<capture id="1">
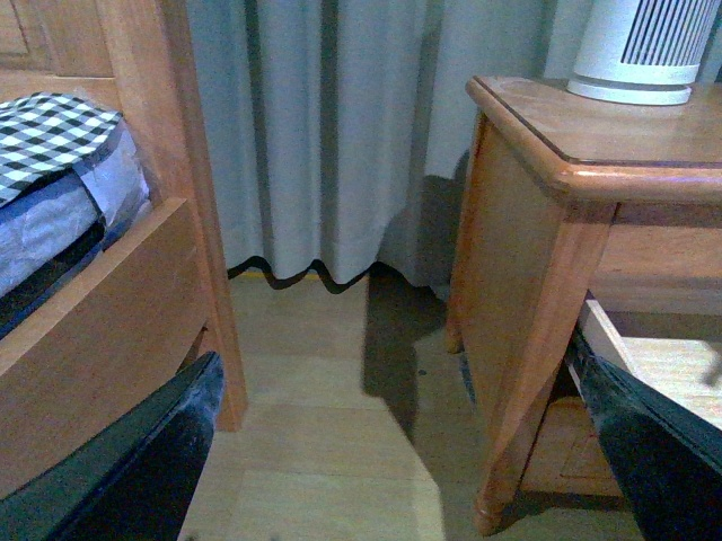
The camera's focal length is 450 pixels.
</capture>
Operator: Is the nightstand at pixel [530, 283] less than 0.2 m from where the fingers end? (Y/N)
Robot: N
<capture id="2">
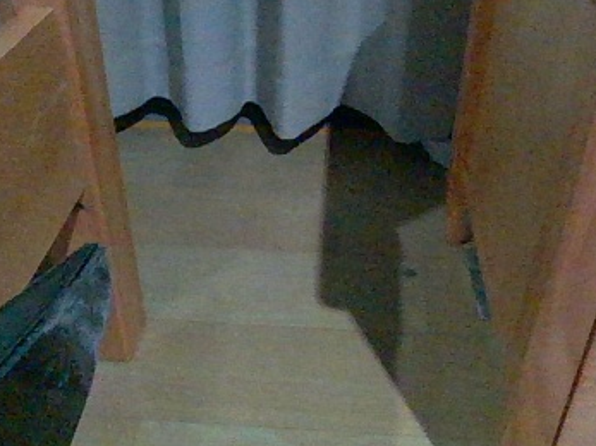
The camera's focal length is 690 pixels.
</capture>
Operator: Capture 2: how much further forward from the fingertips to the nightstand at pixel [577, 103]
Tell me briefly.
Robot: 0.270 m forward.
